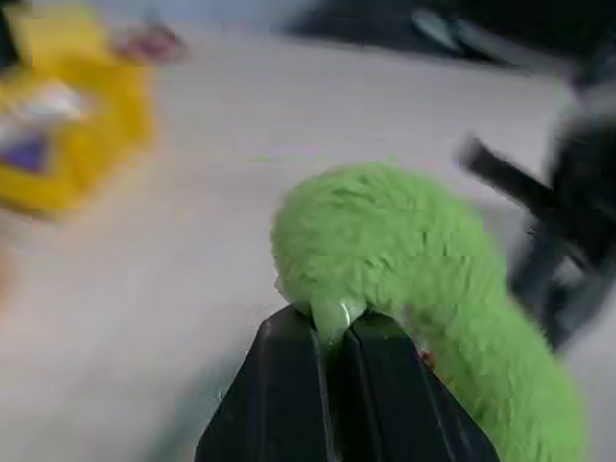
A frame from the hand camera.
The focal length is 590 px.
Tell me the distance from the viewpoint to the point at <473, 236>.
Answer: 107 millimetres
What's the range from the camera to the point at <319, 187>?
Answer: 98 millimetres
For the point at <67, 117> and the point at <554, 431>, how much farther from the camera is the first?
Answer: 394 millimetres
Can you tell how far the point at <498, 335> is from the camera?
Answer: 103 millimetres
What distance separates the point at <415, 455> from the camera?
Answer: 62 millimetres
is the point at <375, 356> closer than 40 millimetres to the camera
Answer yes or no.
Answer: no
Now find how far the point at <319, 187> is from the point at <415, 455>.
Answer: 49 millimetres
